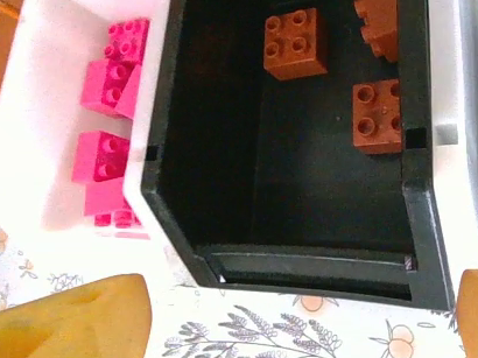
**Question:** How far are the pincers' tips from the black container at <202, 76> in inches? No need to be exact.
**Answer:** 6

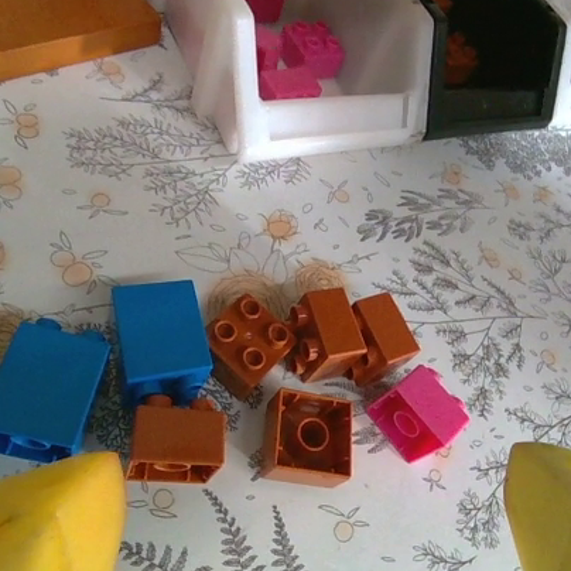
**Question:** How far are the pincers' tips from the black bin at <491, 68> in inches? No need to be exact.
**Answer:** 15

